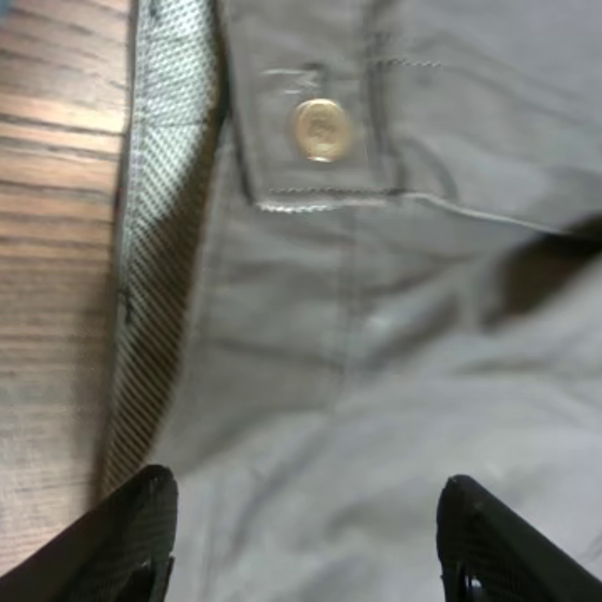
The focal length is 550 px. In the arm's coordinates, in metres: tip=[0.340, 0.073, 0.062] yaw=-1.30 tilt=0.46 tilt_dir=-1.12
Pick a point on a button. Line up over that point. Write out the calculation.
Button: at (316, 131)
Going straight down, the gripper lands at: (200, 340)
Error right in the picture ≈ 0.036 m
Error up in the picture ≈ 0.055 m
Picture right, in the arm's axes = (cos(yaw), sin(yaw)) = (cos(-1.30), sin(-1.30)) = (0.267, -0.964)
Picture up, in the arm's axes = (-sin(yaw), cos(yaw)) = (0.964, 0.267)
Move = error right × picture right + error up × picture up = 0.036 × (0.267, -0.964) + 0.055 × (0.964, 0.267) = (0.063, -0.020) m
New position = tip + move = (0.340, 0.073) + (0.063, -0.020) = (0.403, 0.053) m
Distance to move = √(0.063² + (-0.020)²) = 0.066 m
Lined up before the move (within 0.02 m)? 0.066 ≥ 0.02, so no
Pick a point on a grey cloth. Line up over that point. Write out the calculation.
Grey cloth: at (477, 368)
Going straight down, the gripper lands at: (200, 340)
Error right in the picture ≈ 0.099 m
Error up in the picture ≈ -0.029 m
Picture right, in the arm's axes = (cos(yaw), sin(yaw)) = (cos(-1.30), sin(-1.30)) = (0.267, -0.964)
Picture up, in the arm's axes = (-sin(yaw), cos(yaw)) = (0.964, 0.267)
Move = error right × picture right + error up × picture up = 0.099 × (0.267, -0.964) + (-0.029) × (0.964, 0.267) = (-0.002, -0.103) m
New position = tip + move = (0.340, 0.073) + (-0.002, -0.103) = (0.338, -0.030) m
Distance to move = √((-0.002)² + (-0.103)²) = 0.103 m
Lined up before the move (within 0.02 m)? 0.103 ≥ 0.02, so no
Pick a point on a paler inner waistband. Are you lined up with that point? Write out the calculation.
Paler inner waistband: at (164, 251)
Going straight down, the gripper lands at: (200, 340)
Error right in the picture ≈ -0.007 m
Error up in the picture ≈ 0.026 m
Picture right, in the arm's axes = (cos(yaw), sin(yaw)) = (cos(-1.30), sin(-1.30)) = (0.267, -0.964)
Picture up, in the arm's axes = (-sin(yaw), cos(yaw)) = (0.964, 0.267)
Move = error right × picture right + error up × picture up = -0.007 × (0.267, -0.964) + 0.026 × (0.964, 0.267) = (0.023, 0.014) m
New position = tip + move = (0.340, 0.073) + (0.023, 0.014) = (0.363, 0.087) m
Distance to move = √(0.023² + 0.014²) = 0.027 m
Lined up (within 0.02 m)? 0.027 ≥ 0.02, so no
